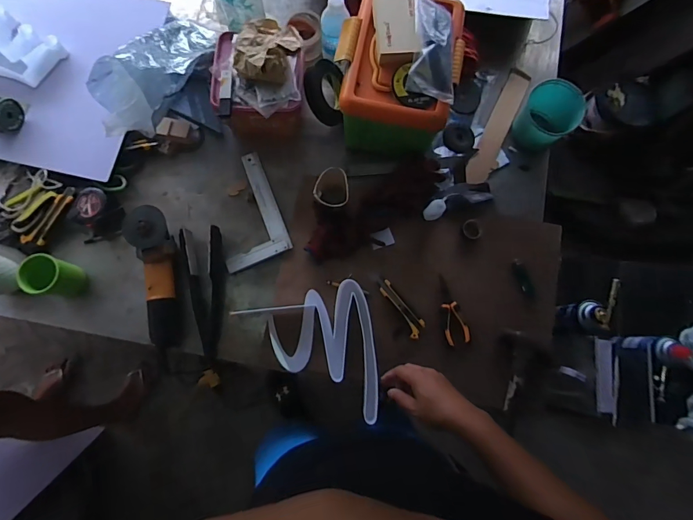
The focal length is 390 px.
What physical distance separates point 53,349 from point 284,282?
1.21 metres

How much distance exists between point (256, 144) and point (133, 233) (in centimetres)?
33.5

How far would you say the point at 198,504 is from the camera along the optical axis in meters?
1.31

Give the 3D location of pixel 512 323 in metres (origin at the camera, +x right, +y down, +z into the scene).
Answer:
(0.344, 0.131, 0.813)

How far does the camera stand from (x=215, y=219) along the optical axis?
877 millimetres

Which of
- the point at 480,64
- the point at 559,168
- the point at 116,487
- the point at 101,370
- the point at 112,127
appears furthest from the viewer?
the point at 559,168

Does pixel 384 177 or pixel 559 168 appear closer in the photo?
pixel 384 177

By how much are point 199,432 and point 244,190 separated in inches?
38.00

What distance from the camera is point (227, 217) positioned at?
2.890ft

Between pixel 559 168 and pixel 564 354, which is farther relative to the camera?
pixel 559 168

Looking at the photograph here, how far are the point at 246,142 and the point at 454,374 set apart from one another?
692 mm

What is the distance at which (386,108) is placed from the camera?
744 mm

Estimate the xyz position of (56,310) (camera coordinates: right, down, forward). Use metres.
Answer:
(-0.611, 0.107, 0.829)

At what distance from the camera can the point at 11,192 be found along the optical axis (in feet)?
2.79

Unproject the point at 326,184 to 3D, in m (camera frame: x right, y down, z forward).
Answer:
(-0.041, -0.153, 0.802)

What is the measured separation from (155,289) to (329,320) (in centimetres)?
35.5

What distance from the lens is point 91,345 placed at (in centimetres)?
145.1

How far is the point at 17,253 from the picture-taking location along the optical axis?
33.06 inches

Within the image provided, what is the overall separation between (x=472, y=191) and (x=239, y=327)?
0.59 m

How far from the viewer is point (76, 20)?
2.923ft

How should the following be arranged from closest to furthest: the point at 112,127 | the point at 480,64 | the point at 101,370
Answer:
1. the point at 112,127
2. the point at 480,64
3. the point at 101,370

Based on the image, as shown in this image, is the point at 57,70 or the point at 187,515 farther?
the point at 187,515

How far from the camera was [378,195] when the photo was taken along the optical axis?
0.86m
